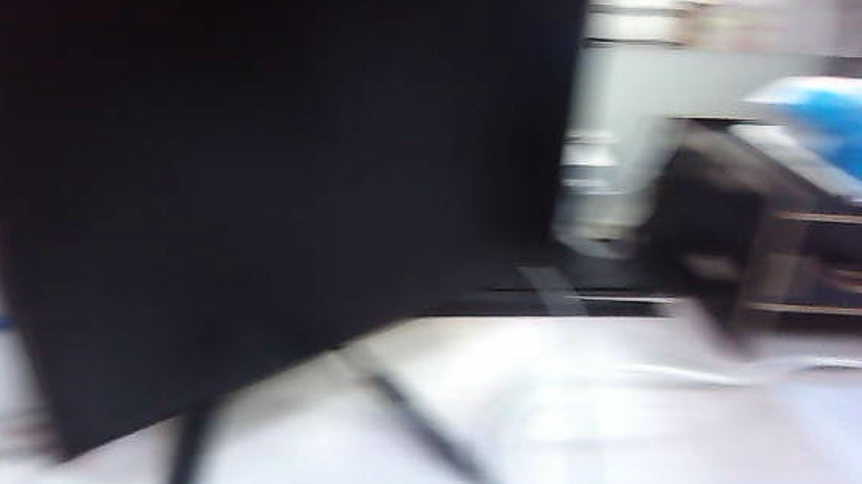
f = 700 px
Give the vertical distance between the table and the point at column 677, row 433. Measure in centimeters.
0.0 cm

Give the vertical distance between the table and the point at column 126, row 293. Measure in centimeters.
11.9 cm

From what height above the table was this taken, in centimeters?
26.7 cm

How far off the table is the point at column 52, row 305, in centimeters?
12.3 cm

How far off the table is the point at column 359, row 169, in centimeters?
15.0 cm

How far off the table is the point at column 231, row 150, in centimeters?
17.2 cm

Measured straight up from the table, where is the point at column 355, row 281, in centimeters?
8.5 cm

